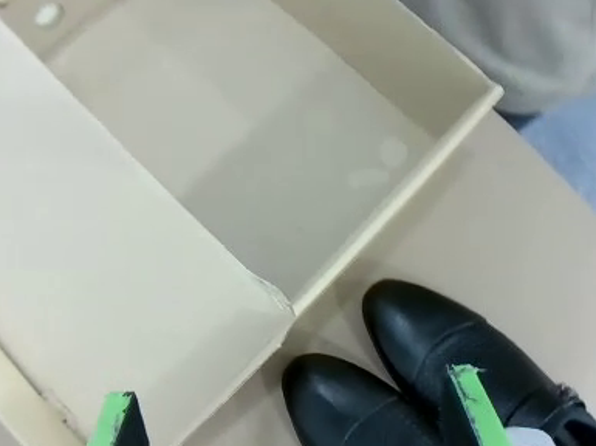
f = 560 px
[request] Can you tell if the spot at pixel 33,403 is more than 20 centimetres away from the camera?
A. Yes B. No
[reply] A.
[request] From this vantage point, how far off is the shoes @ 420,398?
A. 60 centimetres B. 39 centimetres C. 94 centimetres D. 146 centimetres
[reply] B.
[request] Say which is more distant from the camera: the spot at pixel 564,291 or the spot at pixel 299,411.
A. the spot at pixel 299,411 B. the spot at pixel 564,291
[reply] B.
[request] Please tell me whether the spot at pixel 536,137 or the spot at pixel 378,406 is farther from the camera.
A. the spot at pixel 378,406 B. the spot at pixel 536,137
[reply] B.
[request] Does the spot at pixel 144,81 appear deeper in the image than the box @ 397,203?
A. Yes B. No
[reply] A.
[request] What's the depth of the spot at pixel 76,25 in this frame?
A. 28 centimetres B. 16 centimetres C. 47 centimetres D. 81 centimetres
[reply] C.
